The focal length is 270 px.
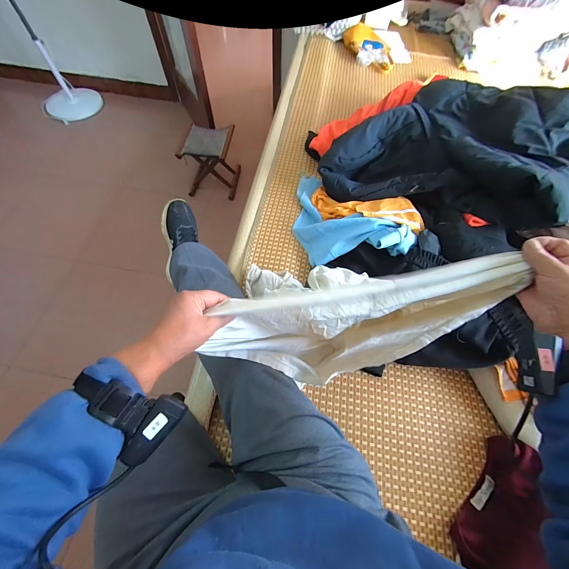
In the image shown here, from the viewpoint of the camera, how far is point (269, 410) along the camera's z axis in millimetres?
438

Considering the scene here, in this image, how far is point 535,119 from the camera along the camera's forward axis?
2.140 ft

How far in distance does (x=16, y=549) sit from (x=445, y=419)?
674 mm

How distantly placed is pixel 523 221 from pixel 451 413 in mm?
502

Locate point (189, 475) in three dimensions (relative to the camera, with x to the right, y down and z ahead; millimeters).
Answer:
(-159, 318, 443)

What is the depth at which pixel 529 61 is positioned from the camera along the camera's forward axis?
1233mm

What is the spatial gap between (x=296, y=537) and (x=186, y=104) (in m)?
2.56

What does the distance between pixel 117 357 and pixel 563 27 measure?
200.4cm

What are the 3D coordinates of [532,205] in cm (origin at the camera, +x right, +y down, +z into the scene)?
(58.4, -18.6, 62.7)

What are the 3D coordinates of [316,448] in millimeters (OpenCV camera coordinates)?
(50, 260, 421)

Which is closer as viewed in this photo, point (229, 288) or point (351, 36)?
point (229, 288)

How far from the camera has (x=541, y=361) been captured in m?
0.30

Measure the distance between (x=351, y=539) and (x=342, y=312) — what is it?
9.39 inches

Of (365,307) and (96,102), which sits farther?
(96,102)

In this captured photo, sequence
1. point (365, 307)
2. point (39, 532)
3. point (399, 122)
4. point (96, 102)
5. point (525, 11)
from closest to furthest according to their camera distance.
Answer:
point (39, 532) → point (365, 307) → point (399, 122) → point (525, 11) → point (96, 102)

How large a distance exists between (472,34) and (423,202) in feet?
3.64

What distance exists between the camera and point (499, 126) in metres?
0.69

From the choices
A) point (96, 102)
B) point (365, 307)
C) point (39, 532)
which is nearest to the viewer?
point (39, 532)

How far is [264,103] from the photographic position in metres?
2.36

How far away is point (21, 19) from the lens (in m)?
1.66

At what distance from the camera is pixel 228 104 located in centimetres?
218.0

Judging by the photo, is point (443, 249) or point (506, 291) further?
point (443, 249)

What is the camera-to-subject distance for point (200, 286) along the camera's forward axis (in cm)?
64.7
